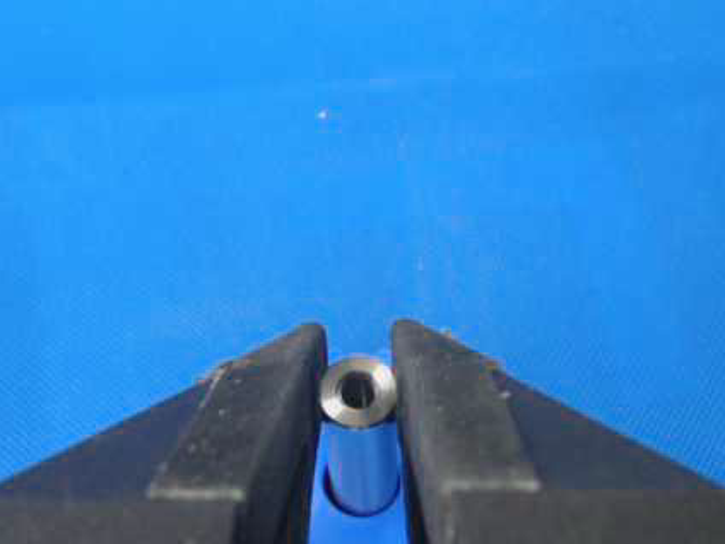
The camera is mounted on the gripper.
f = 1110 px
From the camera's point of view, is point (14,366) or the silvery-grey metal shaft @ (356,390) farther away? Of the silvery-grey metal shaft @ (356,390) and point (14,366), the more distant from the viewpoint is point (14,366).
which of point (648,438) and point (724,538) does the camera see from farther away Of point (648,438) and point (724,538), the more distant from the viewpoint is point (648,438).
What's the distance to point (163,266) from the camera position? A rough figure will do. Seen from the camera, point (163,266) lies at a depth of 26 cm.
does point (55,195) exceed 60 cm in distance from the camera no
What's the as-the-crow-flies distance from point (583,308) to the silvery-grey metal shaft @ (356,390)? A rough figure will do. From point (583,308) to the silvery-grey metal shaft @ (356,390) it is 11 cm.
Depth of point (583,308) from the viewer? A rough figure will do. Point (583,308) appears at a camera distance of 26 cm.
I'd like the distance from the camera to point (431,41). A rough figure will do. The estimated depth of point (431,41) from the camera is 29 cm.
